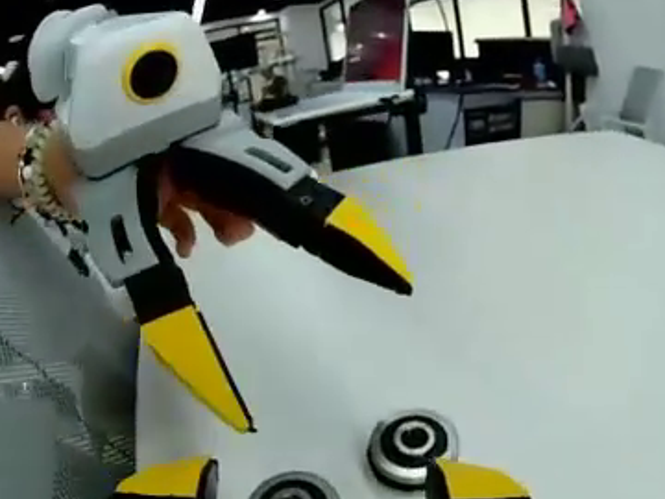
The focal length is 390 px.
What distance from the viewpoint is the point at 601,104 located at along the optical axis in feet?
5.951

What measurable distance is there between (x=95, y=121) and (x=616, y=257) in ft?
1.341

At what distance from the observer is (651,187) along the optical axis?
1.513 feet

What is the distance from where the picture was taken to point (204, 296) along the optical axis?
337 millimetres

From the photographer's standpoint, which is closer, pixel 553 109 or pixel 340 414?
pixel 340 414

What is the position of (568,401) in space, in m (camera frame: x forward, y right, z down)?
(0.179, 0.134, 0.084)

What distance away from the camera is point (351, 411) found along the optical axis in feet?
0.667

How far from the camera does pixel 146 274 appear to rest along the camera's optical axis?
138 millimetres

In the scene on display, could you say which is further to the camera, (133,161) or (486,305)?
(486,305)

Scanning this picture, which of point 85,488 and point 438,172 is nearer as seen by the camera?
point 85,488

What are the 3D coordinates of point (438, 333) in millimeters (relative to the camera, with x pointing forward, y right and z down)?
(253, 72, 56)

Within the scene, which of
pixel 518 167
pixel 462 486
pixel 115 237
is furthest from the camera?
pixel 518 167

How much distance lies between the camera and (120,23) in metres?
0.131

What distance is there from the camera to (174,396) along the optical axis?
0.226 metres

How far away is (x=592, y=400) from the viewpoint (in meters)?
0.176

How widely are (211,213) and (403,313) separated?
0.153 m

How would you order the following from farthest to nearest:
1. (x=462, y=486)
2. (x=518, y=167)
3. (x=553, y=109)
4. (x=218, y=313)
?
(x=553, y=109) > (x=518, y=167) > (x=218, y=313) > (x=462, y=486)

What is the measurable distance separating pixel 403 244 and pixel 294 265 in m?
0.108

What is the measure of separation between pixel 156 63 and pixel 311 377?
0.193m

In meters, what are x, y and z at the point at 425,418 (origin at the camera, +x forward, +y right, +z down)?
(0.170, 0.045, 0.080)

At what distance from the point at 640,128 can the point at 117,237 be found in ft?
7.198

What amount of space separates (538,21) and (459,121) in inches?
67.56

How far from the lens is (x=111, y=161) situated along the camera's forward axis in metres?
0.150
